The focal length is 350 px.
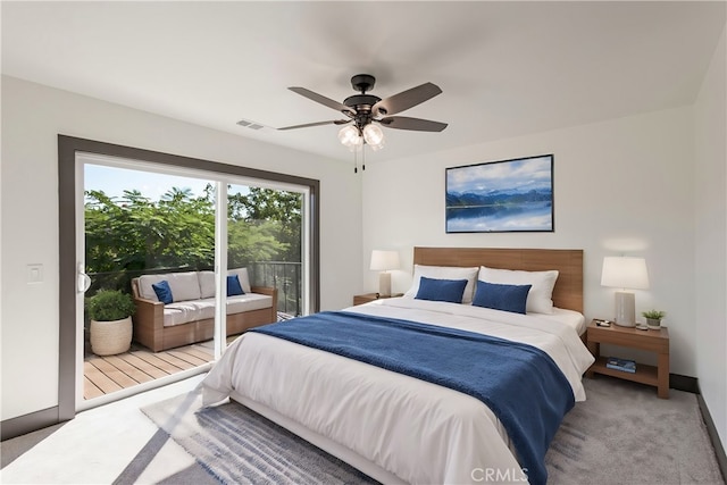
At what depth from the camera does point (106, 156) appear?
9.49 feet

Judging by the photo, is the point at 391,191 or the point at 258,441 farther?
the point at 391,191

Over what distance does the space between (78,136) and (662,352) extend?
194 inches

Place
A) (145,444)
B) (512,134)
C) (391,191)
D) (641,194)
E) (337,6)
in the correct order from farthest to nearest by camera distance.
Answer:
1. (391,191)
2. (512,134)
3. (641,194)
4. (145,444)
5. (337,6)

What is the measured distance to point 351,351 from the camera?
2.21 m

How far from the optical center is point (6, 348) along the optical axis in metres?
2.41

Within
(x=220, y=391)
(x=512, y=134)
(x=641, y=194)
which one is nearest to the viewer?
(x=220, y=391)

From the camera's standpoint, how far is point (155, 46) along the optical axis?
207 centimetres

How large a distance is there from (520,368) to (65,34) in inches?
125

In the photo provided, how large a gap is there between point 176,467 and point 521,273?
3.36m

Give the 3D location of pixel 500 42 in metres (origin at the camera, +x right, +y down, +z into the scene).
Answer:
(0.79, -1.16, 2.04)

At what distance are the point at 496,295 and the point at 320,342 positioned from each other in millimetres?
1913

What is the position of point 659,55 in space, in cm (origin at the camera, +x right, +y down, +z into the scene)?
(185, -117, 220)

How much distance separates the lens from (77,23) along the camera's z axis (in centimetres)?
187

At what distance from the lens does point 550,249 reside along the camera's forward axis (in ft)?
12.4

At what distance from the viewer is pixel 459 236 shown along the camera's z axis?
441cm

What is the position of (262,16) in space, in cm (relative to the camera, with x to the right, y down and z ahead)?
(-52, -116, 181)

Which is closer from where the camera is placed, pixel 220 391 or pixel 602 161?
pixel 220 391

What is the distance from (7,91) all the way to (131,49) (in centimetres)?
110

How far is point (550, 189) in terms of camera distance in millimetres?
3773

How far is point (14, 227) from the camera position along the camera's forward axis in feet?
7.99

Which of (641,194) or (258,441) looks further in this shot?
(641,194)

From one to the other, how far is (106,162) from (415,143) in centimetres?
308
